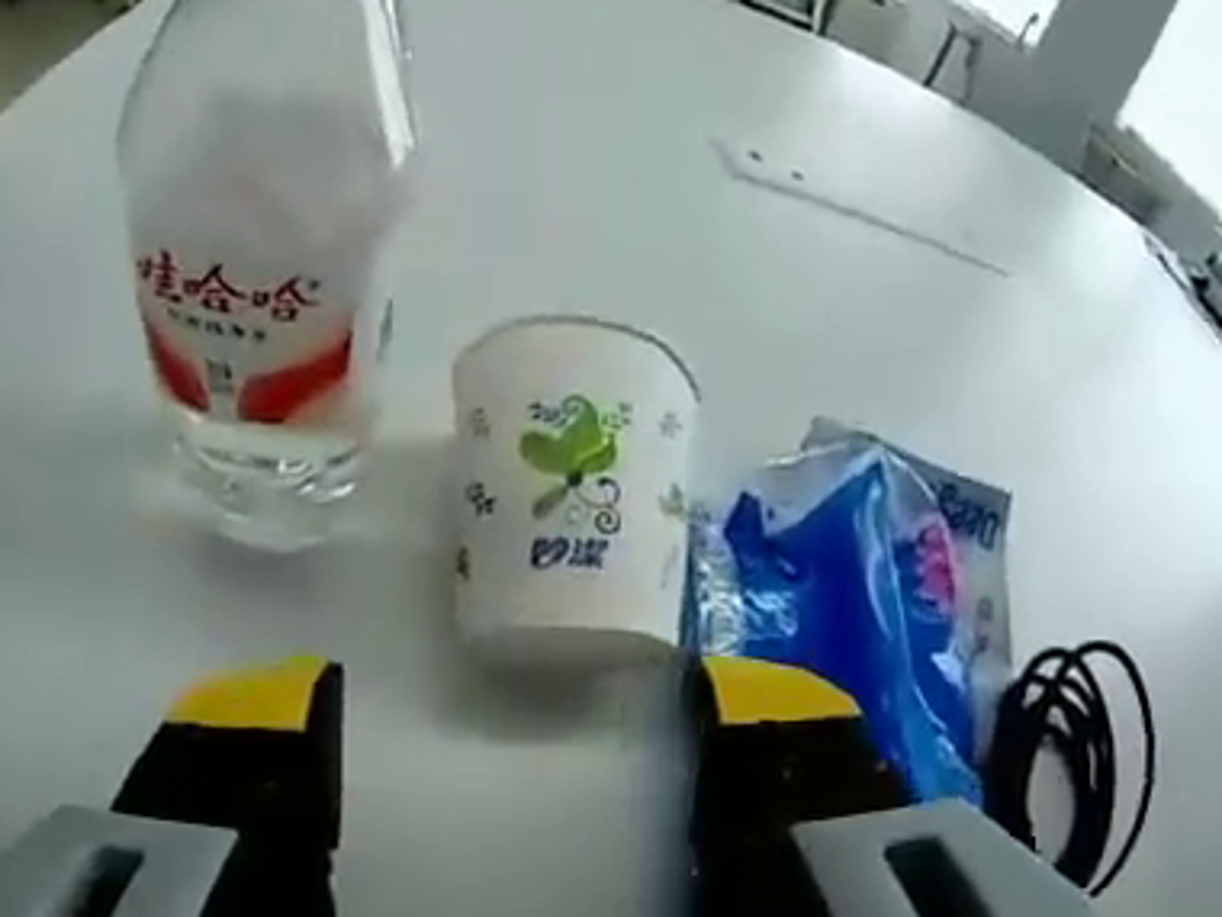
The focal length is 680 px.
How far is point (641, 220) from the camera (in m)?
0.35
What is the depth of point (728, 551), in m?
0.19
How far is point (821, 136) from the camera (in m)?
0.54
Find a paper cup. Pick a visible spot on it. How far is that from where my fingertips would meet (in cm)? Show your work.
Where the fingertips would meet: at (502, 629), depth ≈ 12.4 cm
Paper cup: at (570, 407), depth ≈ 16.2 cm
Forward = object depth − fingertip depth = 16.2 − 12.4 = 3.8 cm
Right of the fingertips ≈ 1.6 cm
Down from the fingertips ≈ -4.1 cm
Distance = √(forward² + right² + down²) = √(3.8² + 1.6² + (-4.1)²) = 5.8 cm
